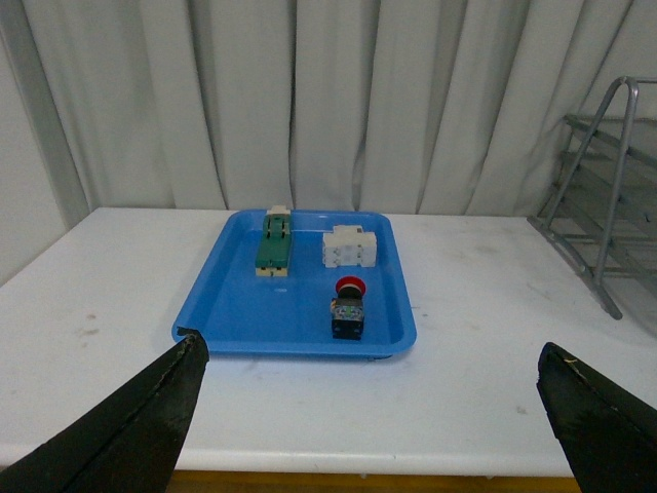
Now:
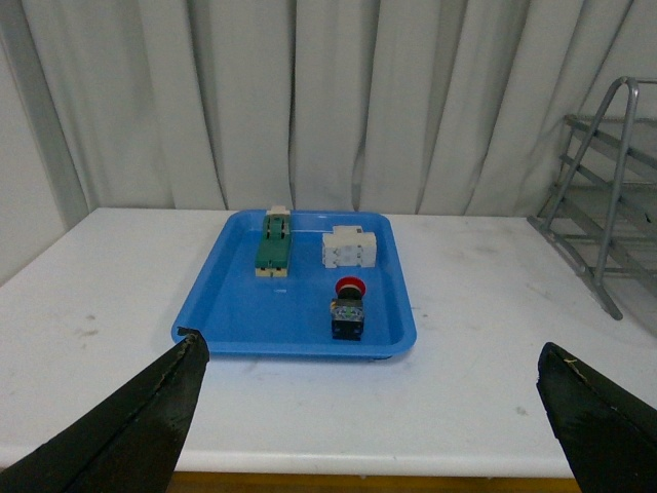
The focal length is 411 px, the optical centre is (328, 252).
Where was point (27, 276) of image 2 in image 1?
[28, 276]
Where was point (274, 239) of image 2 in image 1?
[275, 239]
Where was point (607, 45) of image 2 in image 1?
[607, 45]
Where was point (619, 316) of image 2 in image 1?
[619, 316]
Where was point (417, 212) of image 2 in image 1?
[417, 212]
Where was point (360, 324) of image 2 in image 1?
[361, 323]
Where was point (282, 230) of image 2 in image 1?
[283, 230]
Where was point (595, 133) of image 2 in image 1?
[595, 132]
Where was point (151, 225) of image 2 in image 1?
[151, 225]
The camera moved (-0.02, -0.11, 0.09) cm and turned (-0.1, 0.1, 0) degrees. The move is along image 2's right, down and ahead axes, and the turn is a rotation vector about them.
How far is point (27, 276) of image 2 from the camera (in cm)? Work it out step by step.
Match in image 1: (28, 276)
Lens distortion: small
Without the rotation = (28, 276) rotated by (0.1, -0.1, 0) degrees = (27, 275)
Disparity in y = 275 - 276 = -1 px, too small to triangulate
Depth by eye: about 56.9 cm
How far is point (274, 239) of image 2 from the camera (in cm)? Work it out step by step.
Match in image 1: (275, 239)
Lens distortion: small
Without the rotation = (275, 239) rotated by (0.1, -0.1, 0) degrees = (274, 238)
Disparity in y = 238 - 239 = -1 px, too small to triangulate
Depth by eye: about 60.1 cm
